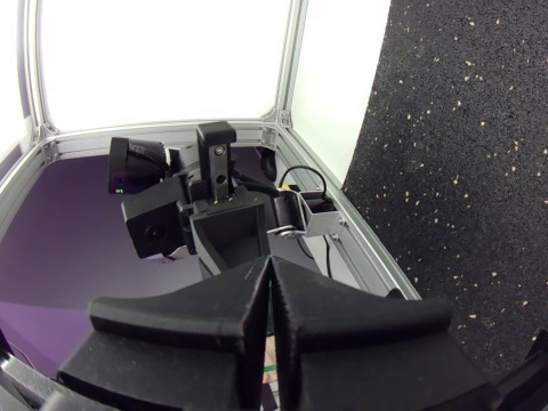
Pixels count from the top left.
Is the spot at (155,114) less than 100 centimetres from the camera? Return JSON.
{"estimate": true}
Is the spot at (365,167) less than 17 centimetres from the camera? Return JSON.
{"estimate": false}
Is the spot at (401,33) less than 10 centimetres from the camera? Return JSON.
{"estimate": false}
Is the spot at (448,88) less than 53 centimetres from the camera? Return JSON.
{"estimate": true}
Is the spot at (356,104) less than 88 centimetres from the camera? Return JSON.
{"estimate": true}
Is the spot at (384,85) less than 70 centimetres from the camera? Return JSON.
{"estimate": true}
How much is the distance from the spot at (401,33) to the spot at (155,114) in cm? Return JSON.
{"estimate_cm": 64.9}
